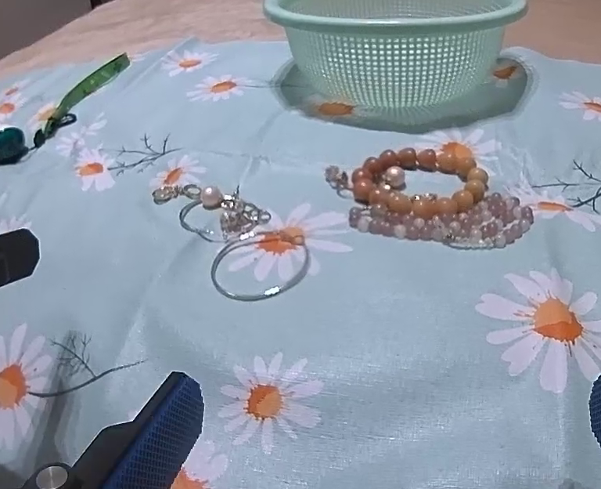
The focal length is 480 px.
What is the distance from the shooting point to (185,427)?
4.17 inches

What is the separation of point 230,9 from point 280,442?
0.66 meters

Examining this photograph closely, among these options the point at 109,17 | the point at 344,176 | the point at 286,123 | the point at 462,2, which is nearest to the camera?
the point at 344,176

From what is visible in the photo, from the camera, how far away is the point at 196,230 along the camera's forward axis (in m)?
0.25

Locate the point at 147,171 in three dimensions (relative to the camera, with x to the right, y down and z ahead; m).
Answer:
(-0.103, -0.047, 0.307)

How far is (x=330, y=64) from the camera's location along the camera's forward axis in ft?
1.06

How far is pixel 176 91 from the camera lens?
0.40 meters

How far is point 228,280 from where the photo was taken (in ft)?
0.71

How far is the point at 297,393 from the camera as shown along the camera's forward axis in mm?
167

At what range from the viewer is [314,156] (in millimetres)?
298

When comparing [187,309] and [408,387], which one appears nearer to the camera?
[408,387]

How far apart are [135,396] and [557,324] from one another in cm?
16.9

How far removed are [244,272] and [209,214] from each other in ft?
0.19

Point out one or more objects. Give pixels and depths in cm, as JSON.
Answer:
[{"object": "daisy cloth", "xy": [548, 425], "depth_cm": 13.8}]

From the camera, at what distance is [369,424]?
6.04 inches

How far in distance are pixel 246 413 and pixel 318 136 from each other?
0.20 m

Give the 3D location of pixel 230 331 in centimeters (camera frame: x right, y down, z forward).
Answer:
(-2.9, 3.5, 19.2)

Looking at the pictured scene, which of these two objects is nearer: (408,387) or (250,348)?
(408,387)
